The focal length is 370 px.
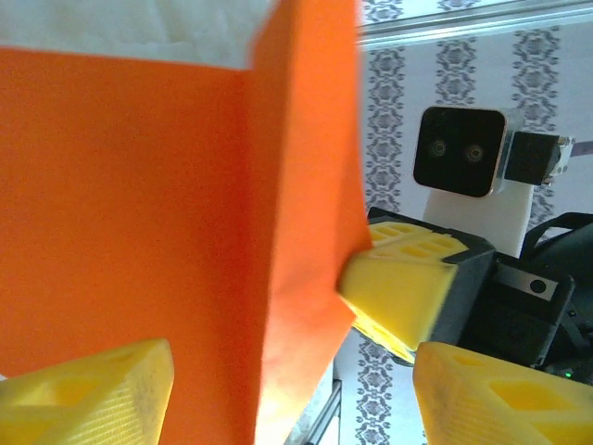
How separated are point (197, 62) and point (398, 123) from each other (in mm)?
557

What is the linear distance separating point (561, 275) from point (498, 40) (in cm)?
70.5

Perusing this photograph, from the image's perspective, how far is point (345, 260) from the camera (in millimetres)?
124

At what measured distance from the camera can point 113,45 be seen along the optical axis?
0.656ft

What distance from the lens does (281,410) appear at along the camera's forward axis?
137mm

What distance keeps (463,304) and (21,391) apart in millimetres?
140

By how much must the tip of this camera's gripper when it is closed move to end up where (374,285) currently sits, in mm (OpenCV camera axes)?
(28, -14, 31)

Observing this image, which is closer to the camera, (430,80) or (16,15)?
(16,15)

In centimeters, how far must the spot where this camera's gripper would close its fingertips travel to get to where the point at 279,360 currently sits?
3.0

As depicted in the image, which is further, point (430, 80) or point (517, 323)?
point (430, 80)

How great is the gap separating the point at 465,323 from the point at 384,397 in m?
0.68

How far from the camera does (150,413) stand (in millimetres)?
81

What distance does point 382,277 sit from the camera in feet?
0.41

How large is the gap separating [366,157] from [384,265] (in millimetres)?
664

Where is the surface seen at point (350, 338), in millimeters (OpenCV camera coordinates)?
(126, 237, 763)

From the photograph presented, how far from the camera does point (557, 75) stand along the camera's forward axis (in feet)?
2.13

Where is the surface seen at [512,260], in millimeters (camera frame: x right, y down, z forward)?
(105, 17, 171)

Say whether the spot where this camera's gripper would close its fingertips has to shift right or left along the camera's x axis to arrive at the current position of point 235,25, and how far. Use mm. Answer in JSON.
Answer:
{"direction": "left", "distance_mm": 49}

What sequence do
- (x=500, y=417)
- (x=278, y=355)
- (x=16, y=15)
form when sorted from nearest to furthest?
(x=500, y=417) < (x=278, y=355) < (x=16, y=15)

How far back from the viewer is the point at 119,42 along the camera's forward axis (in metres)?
0.20

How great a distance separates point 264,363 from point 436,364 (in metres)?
0.06

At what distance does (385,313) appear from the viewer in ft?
0.41

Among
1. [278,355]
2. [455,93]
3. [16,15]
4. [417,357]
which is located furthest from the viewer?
[455,93]

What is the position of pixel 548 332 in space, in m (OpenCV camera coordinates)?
(0.108, 0.045, 0.151)

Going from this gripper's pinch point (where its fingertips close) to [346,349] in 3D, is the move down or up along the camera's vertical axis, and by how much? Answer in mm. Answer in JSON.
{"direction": "down", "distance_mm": 228}

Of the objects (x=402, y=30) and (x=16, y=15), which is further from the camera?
(x=402, y=30)

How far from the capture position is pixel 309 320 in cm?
12.2
